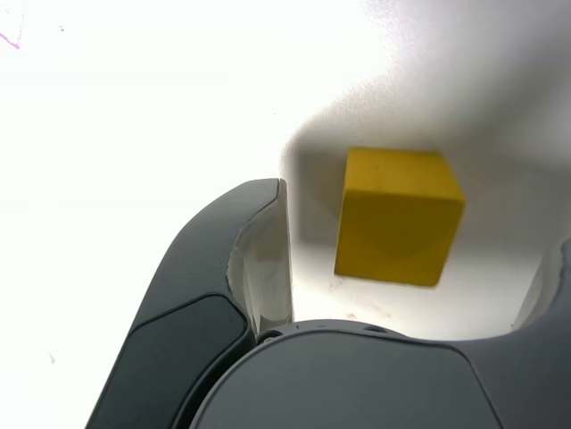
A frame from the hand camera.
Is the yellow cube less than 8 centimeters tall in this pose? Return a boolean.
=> true
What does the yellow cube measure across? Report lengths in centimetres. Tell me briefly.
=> Close to 4.0 centimeters.
